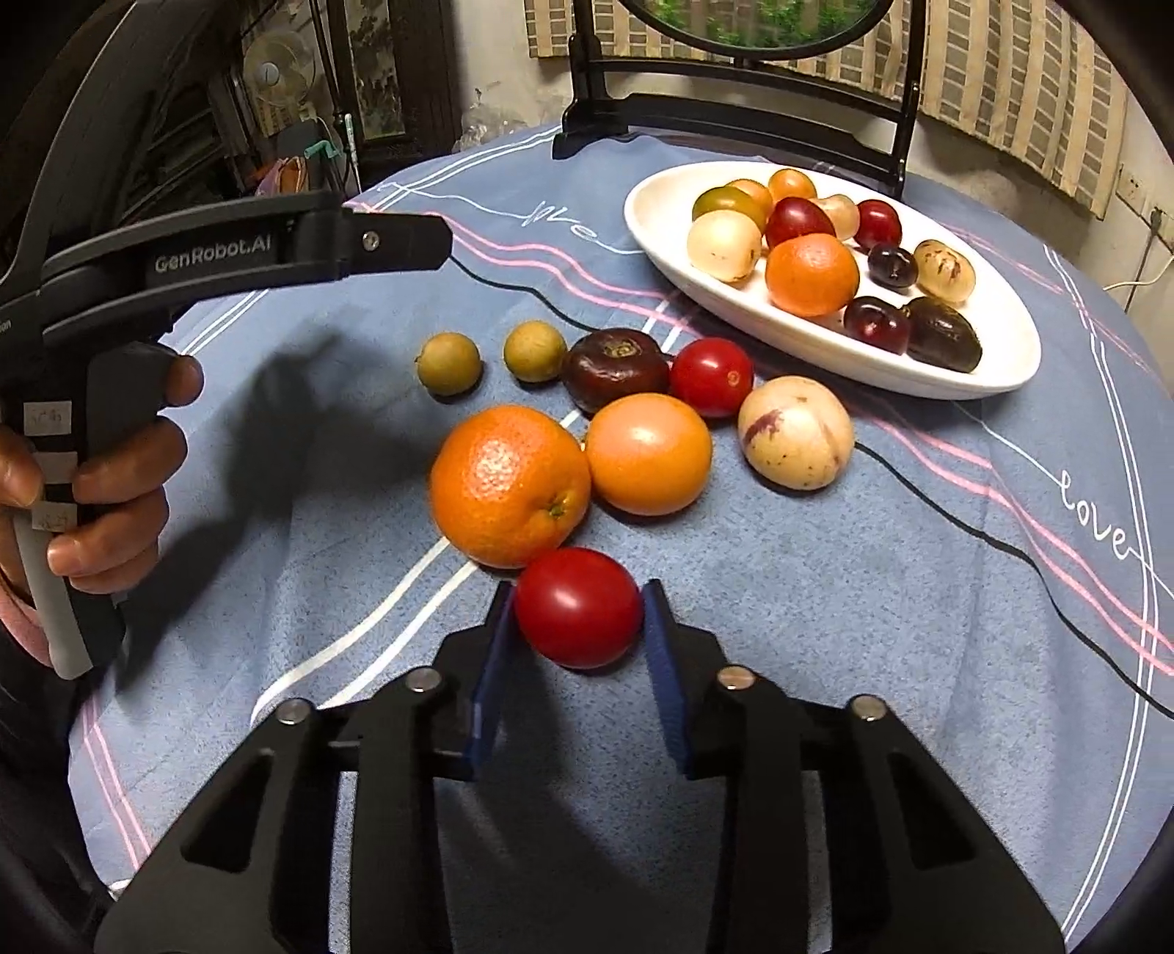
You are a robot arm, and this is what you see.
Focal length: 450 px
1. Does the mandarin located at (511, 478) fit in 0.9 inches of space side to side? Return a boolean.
False
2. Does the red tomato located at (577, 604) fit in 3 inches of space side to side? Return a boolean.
True
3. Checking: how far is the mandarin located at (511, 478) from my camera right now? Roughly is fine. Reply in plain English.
Maybe 4 inches.
